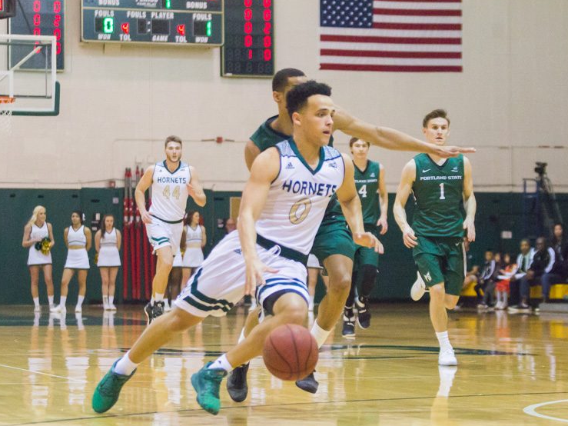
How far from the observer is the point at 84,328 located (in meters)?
14.0

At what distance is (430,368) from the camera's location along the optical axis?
8.44 metres

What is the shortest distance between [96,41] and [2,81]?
3.90 metres

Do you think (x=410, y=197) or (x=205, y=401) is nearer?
(x=205, y=401)

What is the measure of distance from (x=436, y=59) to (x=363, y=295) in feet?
45.1

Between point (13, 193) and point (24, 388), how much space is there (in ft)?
54.9

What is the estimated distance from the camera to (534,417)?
18.6 ft

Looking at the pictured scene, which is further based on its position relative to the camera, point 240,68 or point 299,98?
point 240,68

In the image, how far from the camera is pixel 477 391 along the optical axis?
6863mm

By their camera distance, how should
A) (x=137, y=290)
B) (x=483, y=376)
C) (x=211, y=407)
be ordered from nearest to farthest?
1. (x=211, y=407)
2. (x=483, y=376)
3. (x=137, y=290)

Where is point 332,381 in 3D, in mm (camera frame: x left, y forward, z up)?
(-341, 7378, -1189)

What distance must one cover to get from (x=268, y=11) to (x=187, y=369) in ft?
52.1

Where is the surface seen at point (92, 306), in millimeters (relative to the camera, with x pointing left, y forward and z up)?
(4075, 22332, -1988)

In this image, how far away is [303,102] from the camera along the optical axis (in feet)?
19.2

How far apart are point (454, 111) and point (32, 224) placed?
10658mm

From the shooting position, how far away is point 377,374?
7938 mm

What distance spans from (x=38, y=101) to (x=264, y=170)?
56.1 ft

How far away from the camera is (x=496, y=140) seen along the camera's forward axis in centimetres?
2549

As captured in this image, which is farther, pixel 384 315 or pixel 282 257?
pixel 384 315

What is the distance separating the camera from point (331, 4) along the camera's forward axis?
24.5 meters

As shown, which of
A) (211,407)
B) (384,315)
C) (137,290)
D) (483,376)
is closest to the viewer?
(211,407)

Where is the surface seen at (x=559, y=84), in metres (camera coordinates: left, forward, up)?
(-6.82, 25.90, 3.19)

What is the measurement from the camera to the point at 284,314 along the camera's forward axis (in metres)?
5.47
